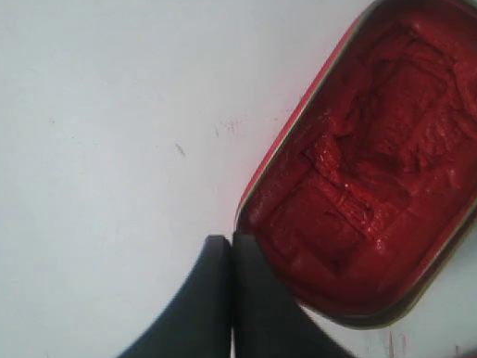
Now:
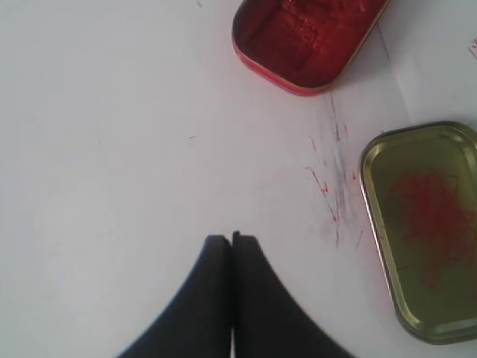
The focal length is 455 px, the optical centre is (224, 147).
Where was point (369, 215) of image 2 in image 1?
out of view
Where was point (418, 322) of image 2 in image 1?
out of view
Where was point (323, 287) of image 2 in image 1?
out of view
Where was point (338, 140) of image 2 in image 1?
[391, 357]
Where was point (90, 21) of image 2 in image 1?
[8, 168]
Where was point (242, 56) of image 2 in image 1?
hidden
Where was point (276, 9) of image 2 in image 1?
[307, 175]
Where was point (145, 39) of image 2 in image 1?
[99, 199]
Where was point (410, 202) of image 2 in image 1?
out of view
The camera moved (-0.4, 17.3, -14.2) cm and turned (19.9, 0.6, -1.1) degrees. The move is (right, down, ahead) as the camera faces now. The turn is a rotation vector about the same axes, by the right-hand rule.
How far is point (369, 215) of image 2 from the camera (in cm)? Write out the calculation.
Same point in image 1: out of view, so can't triangulate
Depth by eye ~ 30.1 cm
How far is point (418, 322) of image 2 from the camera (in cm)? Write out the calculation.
Same point in image 1: out of view, so can't triangulate
Depth by eye ~ 28.8 cm
